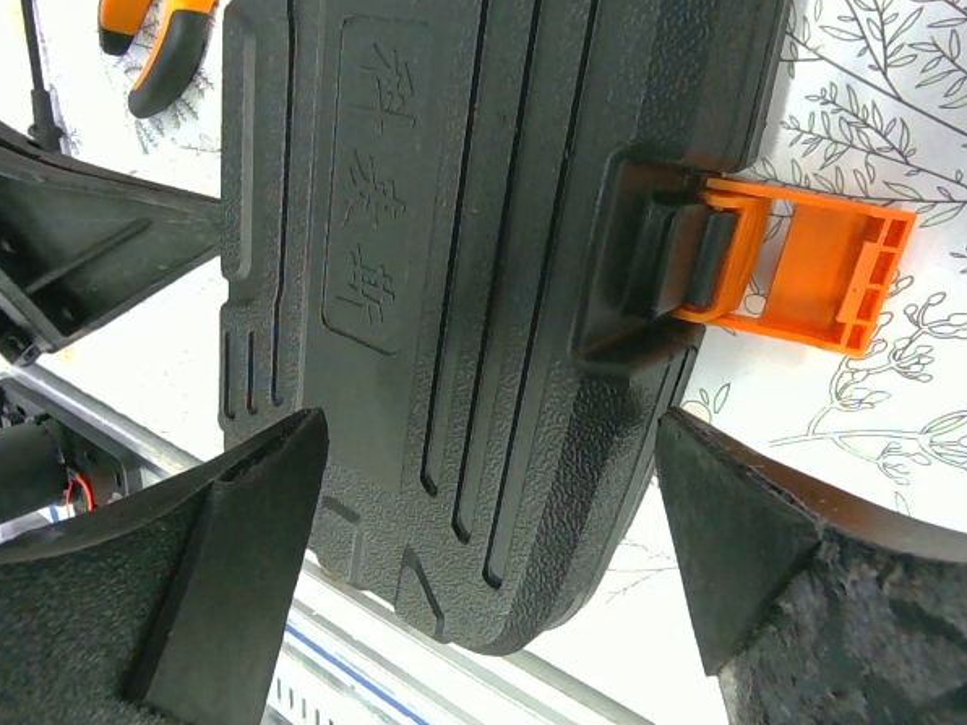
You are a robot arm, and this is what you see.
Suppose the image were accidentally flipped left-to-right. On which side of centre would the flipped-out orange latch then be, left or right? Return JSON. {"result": "left"}
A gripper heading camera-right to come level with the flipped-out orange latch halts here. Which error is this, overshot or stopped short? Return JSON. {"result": "stopped short"}
